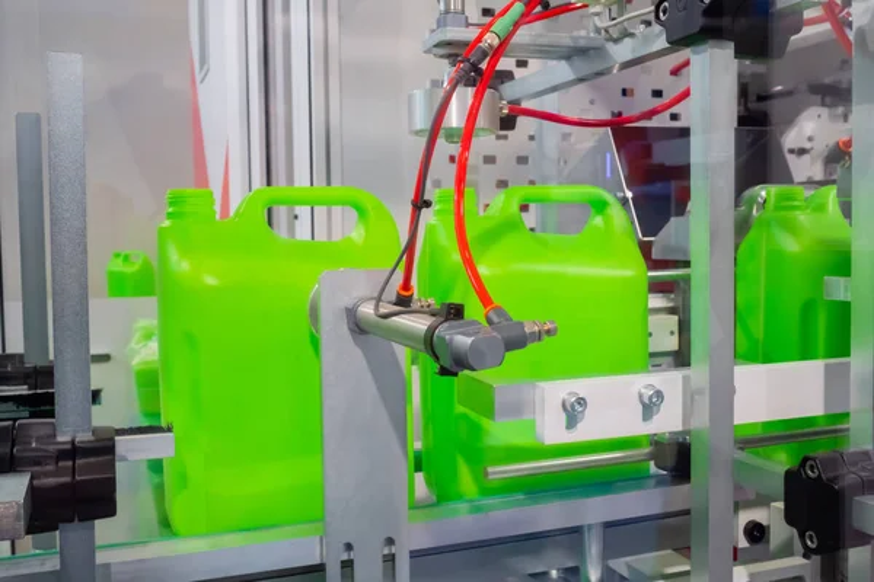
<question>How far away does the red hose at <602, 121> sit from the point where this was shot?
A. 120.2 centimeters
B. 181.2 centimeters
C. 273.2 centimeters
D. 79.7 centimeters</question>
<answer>A</answer>
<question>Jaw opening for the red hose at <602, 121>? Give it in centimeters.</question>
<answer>0.7 centimeters</answer>
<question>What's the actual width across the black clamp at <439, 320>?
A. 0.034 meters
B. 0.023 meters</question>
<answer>B</answer>
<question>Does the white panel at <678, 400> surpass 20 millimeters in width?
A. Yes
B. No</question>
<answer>A</answer>
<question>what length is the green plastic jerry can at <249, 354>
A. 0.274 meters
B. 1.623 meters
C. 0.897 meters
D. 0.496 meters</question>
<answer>A</answer>
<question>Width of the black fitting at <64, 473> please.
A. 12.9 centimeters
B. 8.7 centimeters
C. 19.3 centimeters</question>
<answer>B</answer>
